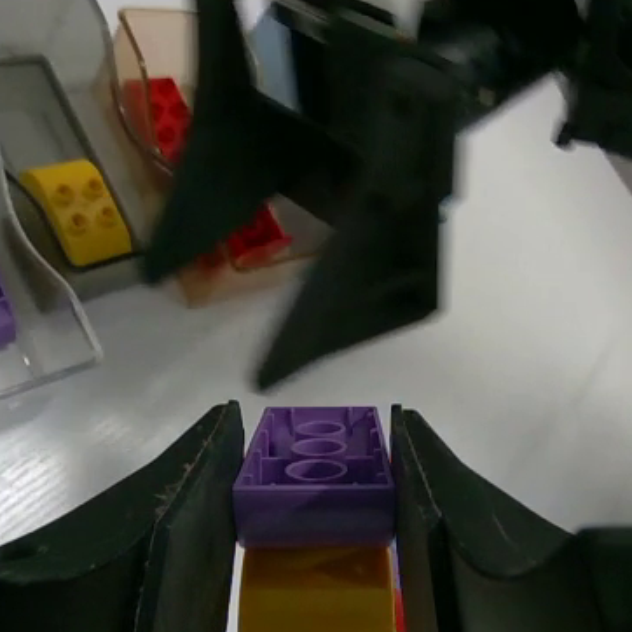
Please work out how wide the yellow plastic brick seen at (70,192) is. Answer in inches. 1.4 inches, roughly.
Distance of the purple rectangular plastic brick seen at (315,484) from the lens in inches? Around 5.2 inches.
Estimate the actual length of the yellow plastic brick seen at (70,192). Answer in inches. Probably 2.1 inches.
